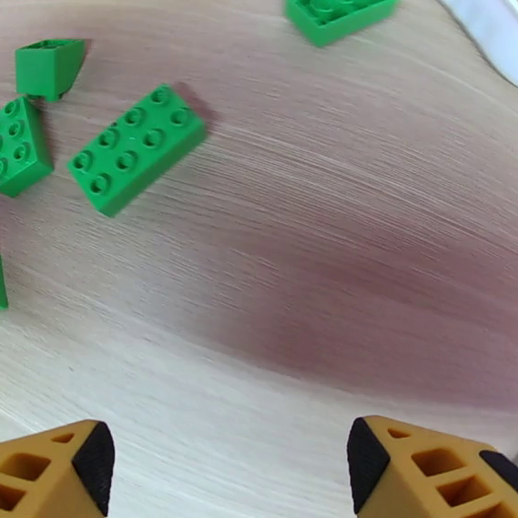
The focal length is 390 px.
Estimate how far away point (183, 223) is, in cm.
18.3
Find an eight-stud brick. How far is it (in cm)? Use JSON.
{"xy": [136, 148], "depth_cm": 16.9}
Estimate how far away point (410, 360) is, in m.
0.17
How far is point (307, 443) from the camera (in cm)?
16.6
